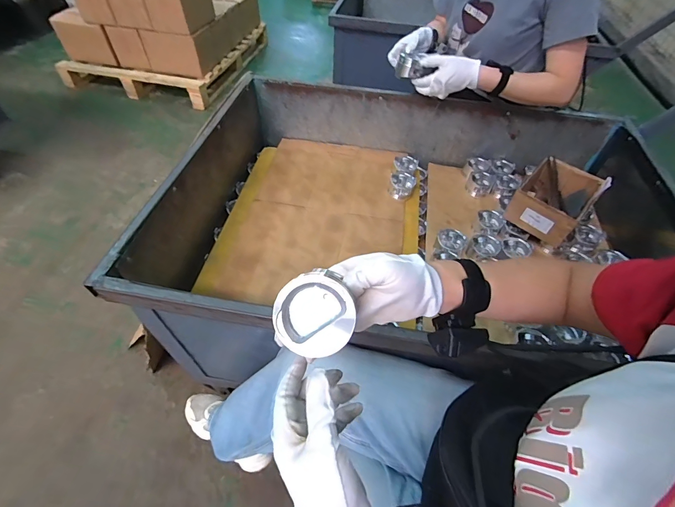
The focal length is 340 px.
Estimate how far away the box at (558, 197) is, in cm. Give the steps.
Edges: (505, 217), (610, 178)
True span ≈ 28.3 cm
Apparent span = √((610 - 505)² + (217 - 178)²) = 112 px
Distance from the camera = focal length × true span / apparent span = 340 × 28.3 / 112 = 85.9 cm
